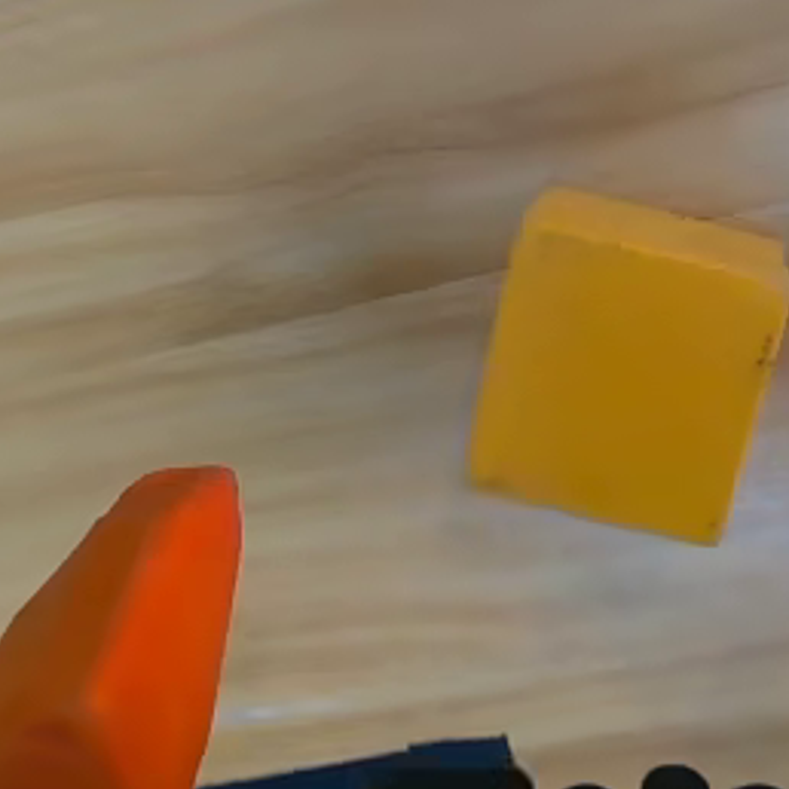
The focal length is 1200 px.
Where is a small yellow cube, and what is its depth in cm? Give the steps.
Position in the image: (628, 365)
Endpoints: (493, 331), (764, 396)
Size in the image = sqrt((764 - 493)^2 + (396 - 331)^2) = 279 px
Physical size: about 3.8 cm
Depth = focal length * physical size / size in the image = 1200 * 3.8 / 279 = 16.3 cm
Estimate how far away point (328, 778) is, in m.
0.24
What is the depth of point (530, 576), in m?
0.22
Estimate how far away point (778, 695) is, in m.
0.22
